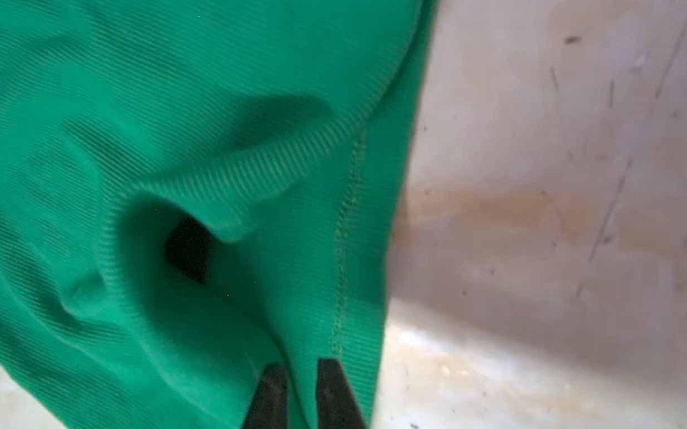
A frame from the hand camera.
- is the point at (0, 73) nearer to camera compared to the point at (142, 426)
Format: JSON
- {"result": true}
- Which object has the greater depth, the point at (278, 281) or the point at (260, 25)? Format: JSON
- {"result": "point at (278, 281)"}
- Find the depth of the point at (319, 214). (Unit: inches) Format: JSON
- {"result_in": 4.6}
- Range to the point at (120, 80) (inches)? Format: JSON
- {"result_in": 4.3}
